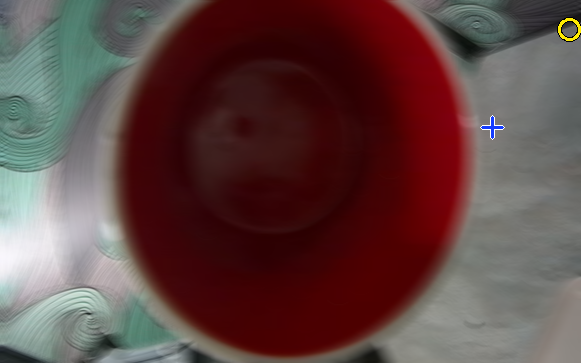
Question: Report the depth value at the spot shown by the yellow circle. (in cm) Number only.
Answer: 43.7

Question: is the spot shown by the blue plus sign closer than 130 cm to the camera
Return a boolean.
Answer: True

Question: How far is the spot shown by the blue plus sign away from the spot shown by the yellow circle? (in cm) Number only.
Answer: 17.3

